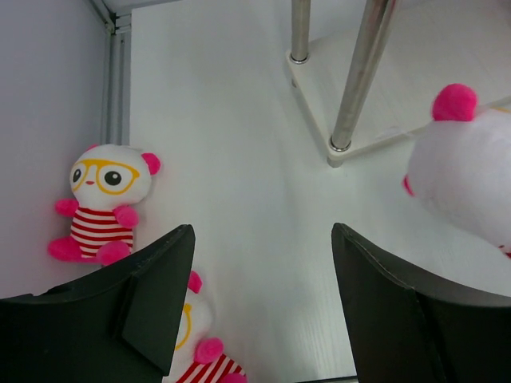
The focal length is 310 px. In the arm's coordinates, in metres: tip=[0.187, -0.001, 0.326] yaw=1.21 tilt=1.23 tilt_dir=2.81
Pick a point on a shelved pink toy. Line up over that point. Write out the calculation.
Shelved pink toy: at (200, 361)
Where the gripper would land: (284, 282)
Gap right in the image ≈ -0.096 m
Gap up in the image ≈ -0.092 m
Image right, in the arm's axes = (cos(yaw), sin(yaw)) = (cos(1.21), sin(1.21)) = (0.353, 0.936)
Image up, in the arm's axes = (-sin(yaw), cos(yaw)) = (-0.936, 0.353)
Move = gap right · image right + gap up · image up = -0.096 · (0.353, 0.936) + (-0.092) · (-0.936, 0.353) = (0.052, -0.122) m
Goal = tip + move = (0.187, -0.001) + (0.052, -0.122) = (0.239, -0.123) m
Distance to move = √(0.052² + (-0.122)²) = 0.133 m
Lined up already (within 0.02 m)? 0.133 ≥ 0.02, so no
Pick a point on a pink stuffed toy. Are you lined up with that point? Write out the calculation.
Pink stuffed toy: at (110, 175)
Where the gripper would land: (284, 282)
Gap right in the image ≈ -0.234 m
Gap up in the image ≈ 0.137 m
Image right, in the arm's axes = (cos(yaw), sin(yaw)) = (cos(1.21), sin(1.21)) = (0.353, 0.936)
Image up, in the arm's axes = (-sin(yaw), cos(yaw)) = (-0.936, 0.353)
Move = gap right · image right + gap up · image up = -0.234 · (0.353, 0.936) + 0.137 · (-0.936, 0.353) = (-0.211, -0.171) m
Goal = tip + move = (0.187, -0.001) + (-0.211, -0.171) = (-0.024, -0.172) m
Distance to move = √((-0.211)² + (-0.171)²) = 0.272 m
Lined up (within 0.02 m)? 0.272 ≥ 0.02, so no
